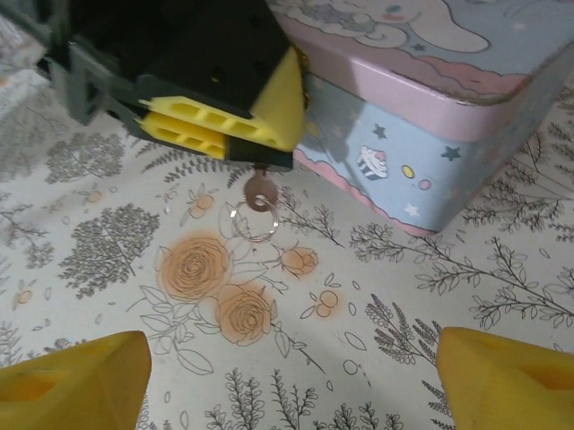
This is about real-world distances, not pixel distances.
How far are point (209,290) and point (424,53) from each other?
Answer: 15 centimetres
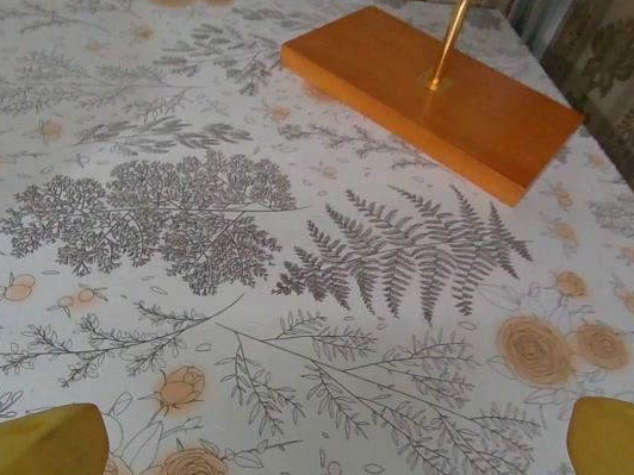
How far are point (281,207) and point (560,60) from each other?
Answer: 40 centimetres
